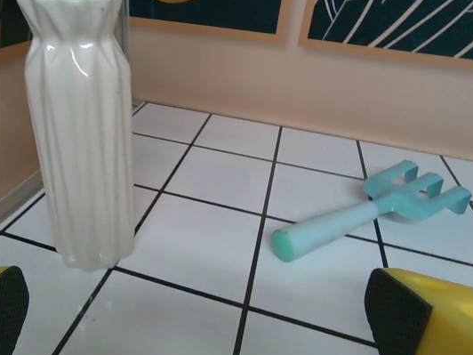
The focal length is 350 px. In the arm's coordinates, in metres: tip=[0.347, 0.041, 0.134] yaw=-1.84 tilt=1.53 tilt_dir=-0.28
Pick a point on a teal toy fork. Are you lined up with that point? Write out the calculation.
Teal toy fork: at (372, 212)
Going straight down, the gripper lands: below the image
Error right in the image: about 0.162 m
Error up in the image: about 0.179 m
Image right, in the arm's axes = (cos(yaw), sin(yaw)) = (cos(-1.84), sin(-1.84)) = (-0.266, -0.964)
Image up, in the arm's axes = (-sin(yaw), cos(yaw)) = (0.964, -0.266)
Move = error right * image right + error up * image up = 0.162 * (-0.266, -0.964) + 0.179 * (0.964, -0.266) = (0.129, -0.204) m
New position = tip + move = (0.347, 0.041) + (0.129, -0.204) = (0.476, -0.163) m
Length of the move = sqrt(0.129^2 + (-0.204)^2) = 0.241 m
Lined up (within 0.02 m)? 0.241 >= 0.02, so no
